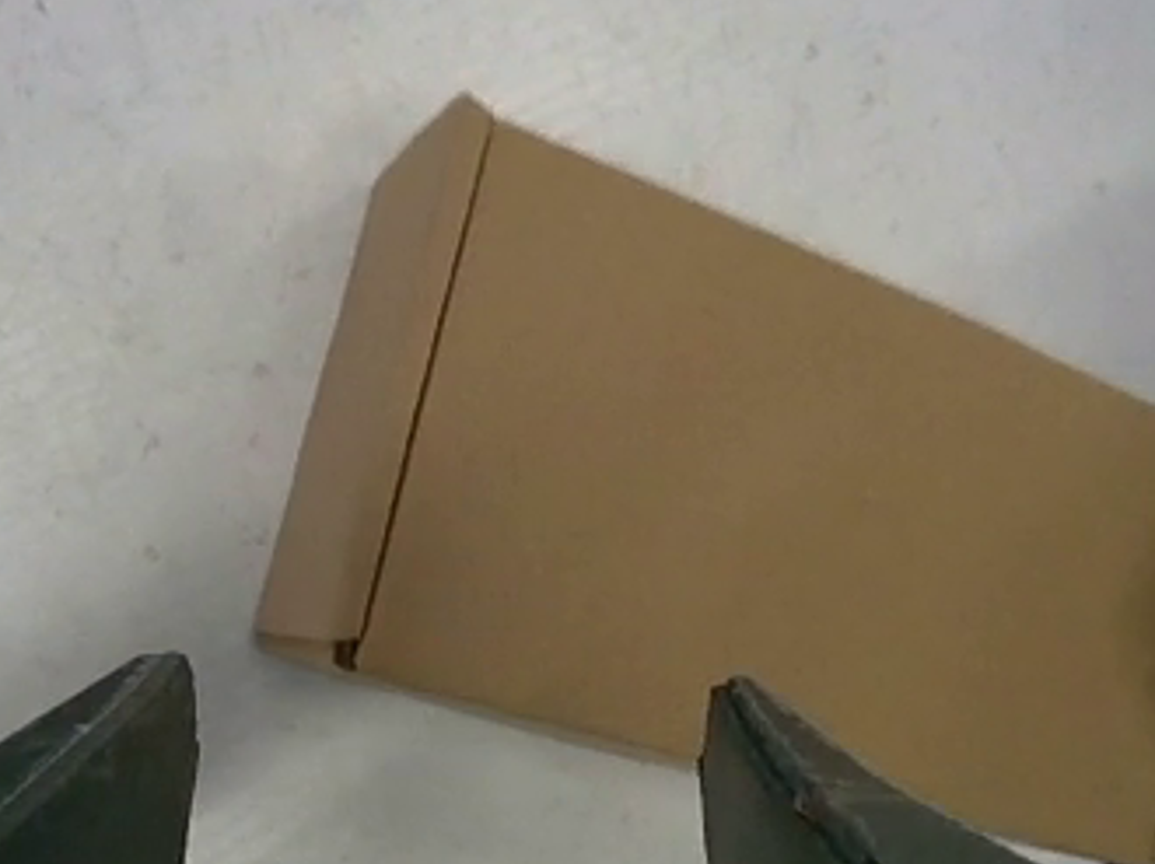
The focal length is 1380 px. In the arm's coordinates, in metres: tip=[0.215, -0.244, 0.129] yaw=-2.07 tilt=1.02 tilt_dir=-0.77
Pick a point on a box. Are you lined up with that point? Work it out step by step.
Box: at (642, 452)
Where the gripper would land if lowered vertically: (222, 676)
Gap right in the picture ≈ 0.059 m
Gap up in the picture ≈ 0.039 m
Picture right, in the arm's axes = (cos(yaw), sin(yaw)) = (cos(-2.07), sin(-2.07)) = (-0.479, -0.878)
Picture up, in the arm's axes = (-sin(yaw), cos(yaw)) = (0.878, -0.479)
Move = gap right × picture right + gap up × picture up = 0.059 × (-0.479, -0.878) + 0.039 × (0.878, -0.479) = (0.006, -0.070) m
Target = tip + move = (0.215, -0.244) + (0.006, -0.070) = (0.221, -0.314) m
Distance to move = √(0.006² + (-0.070)²) = 0.070 m
Lined up (within 0.02 m)? 0.070 ≥ 0.02, so no
